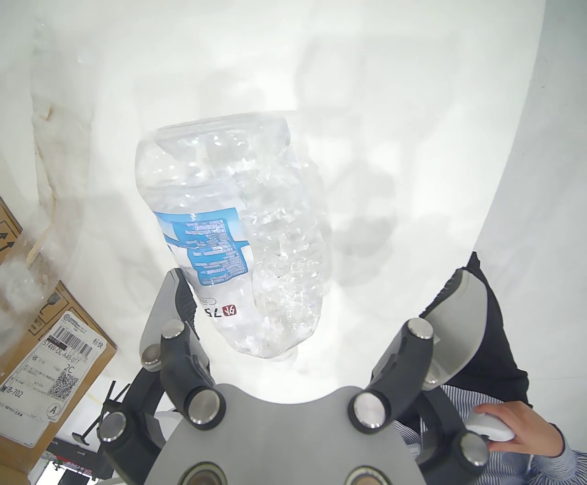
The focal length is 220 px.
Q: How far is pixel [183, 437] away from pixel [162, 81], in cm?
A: 15.5 centimeters
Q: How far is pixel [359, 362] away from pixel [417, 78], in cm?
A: 25.8 centimeters
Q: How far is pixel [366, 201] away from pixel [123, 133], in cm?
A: 15.9 centimeters
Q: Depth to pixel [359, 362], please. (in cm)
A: 24.6 centimeters
